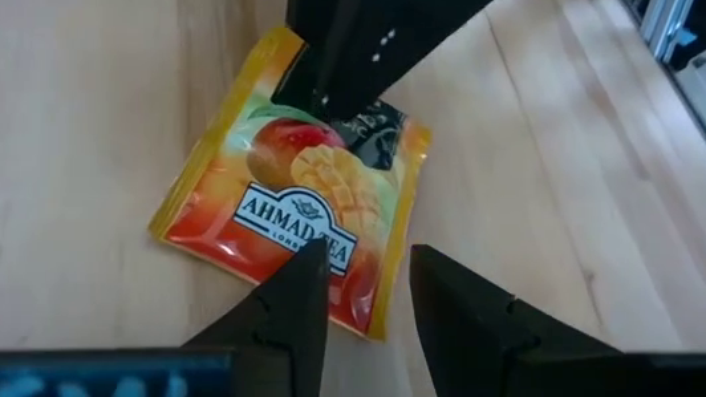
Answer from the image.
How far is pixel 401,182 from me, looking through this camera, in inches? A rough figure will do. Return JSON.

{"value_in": 5}

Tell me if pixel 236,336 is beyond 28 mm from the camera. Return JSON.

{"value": true}

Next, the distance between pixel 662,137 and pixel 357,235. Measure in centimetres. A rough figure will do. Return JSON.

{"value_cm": 21}

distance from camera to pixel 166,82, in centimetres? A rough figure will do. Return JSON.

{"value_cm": 10}

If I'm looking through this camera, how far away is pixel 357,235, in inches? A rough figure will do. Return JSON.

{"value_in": 4}

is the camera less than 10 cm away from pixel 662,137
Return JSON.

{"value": false}

